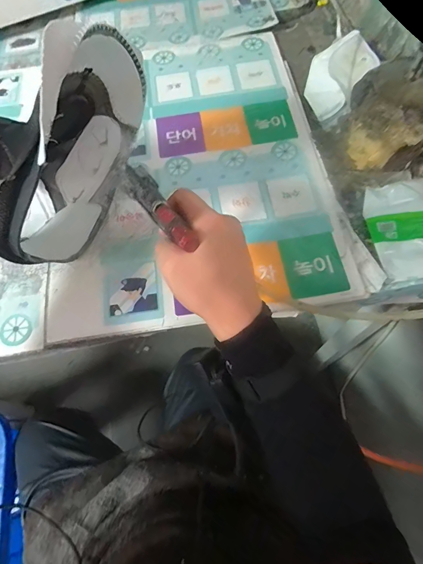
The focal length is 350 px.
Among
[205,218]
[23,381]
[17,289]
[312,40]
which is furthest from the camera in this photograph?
[23,381]

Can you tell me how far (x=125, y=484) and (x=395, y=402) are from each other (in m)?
0.575

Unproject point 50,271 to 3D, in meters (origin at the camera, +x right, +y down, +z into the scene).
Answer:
(-0.212, -0.014, 0.455)

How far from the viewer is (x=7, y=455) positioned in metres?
0.720

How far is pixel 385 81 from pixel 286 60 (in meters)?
0.271

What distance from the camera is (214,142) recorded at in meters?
0.542

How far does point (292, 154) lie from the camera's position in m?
0.522

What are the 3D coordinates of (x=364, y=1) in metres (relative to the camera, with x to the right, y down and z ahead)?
(0.272, -0.498, 0.613)

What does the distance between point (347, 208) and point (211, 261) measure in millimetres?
287

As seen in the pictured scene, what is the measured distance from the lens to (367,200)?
1.553ft

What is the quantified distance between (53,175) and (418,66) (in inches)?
18.04

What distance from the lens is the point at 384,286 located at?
1.436 ft

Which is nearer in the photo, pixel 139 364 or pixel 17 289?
pixel 17 289

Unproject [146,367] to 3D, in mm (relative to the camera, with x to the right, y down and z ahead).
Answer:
(-224, 295, 1187)

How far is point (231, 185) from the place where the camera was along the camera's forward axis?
50.4 centimetres

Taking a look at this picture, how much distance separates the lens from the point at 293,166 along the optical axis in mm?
513

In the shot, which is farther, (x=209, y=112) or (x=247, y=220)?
(x=209, y=112)

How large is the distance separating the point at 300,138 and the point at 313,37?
26.6cm

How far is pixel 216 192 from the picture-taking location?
50.0 cm

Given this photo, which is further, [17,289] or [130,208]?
[130,208]

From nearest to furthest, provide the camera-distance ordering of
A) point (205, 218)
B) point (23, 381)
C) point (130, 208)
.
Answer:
point (205, 218) < point (130, 208) < point (23, 381)

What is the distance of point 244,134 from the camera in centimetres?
54.7

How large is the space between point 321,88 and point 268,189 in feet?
0.675
